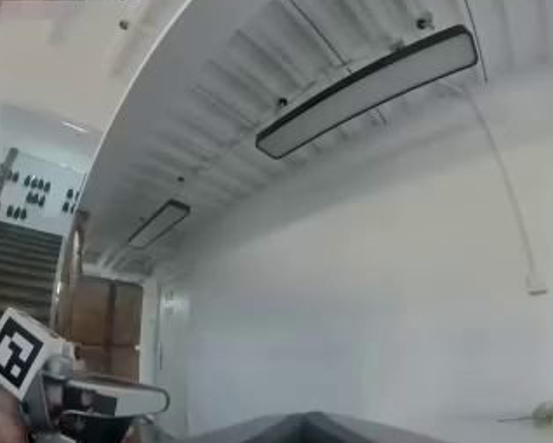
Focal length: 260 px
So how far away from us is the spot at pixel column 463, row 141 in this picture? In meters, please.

1.372 m.

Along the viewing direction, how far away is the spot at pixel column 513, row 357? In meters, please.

0.790 m.

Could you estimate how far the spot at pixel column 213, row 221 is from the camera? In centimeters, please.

312.2 cm.

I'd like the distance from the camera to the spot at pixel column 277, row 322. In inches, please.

73.0 in.

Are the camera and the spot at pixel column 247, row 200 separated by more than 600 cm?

No.

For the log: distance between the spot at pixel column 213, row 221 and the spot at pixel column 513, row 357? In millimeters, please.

3009 mm.

